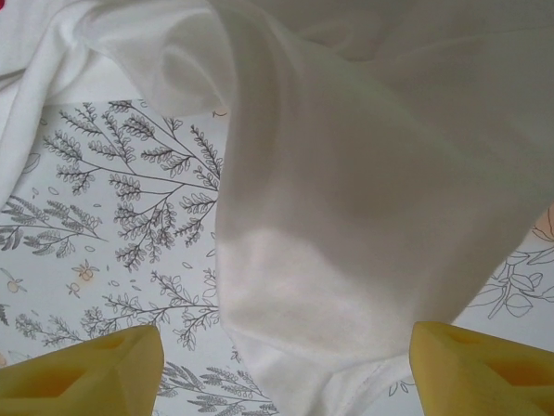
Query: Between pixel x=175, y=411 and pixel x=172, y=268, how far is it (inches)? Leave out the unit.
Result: 3.7
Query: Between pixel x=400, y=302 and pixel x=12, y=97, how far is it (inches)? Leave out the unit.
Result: 8.1
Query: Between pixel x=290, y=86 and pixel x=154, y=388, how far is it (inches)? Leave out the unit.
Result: 4.1
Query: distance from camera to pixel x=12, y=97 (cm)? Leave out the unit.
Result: 18.1
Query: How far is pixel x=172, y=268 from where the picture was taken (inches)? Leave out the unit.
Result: 7.3
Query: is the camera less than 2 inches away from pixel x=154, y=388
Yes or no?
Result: No.
